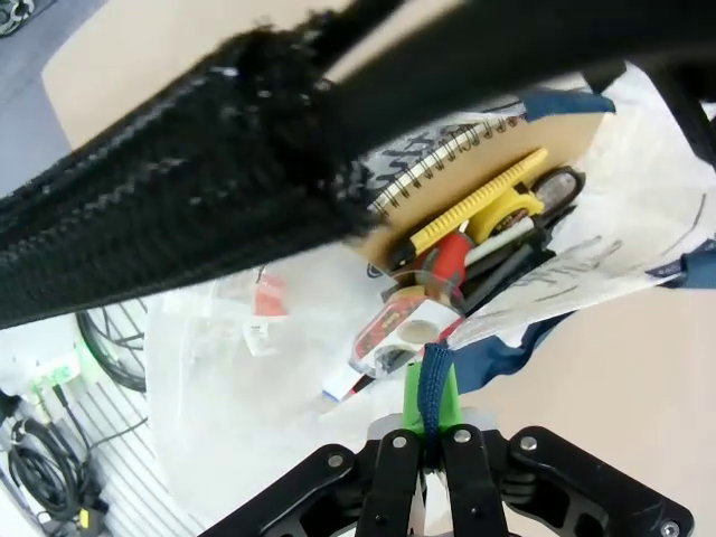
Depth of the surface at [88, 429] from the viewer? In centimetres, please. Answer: 45.3 cm.
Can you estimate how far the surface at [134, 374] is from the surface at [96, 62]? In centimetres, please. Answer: 37.0 cm.
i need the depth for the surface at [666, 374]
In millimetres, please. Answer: 347 mm.
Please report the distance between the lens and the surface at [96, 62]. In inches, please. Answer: 13.1 in.
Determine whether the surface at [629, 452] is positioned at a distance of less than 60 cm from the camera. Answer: Yes.
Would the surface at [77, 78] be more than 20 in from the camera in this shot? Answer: No.
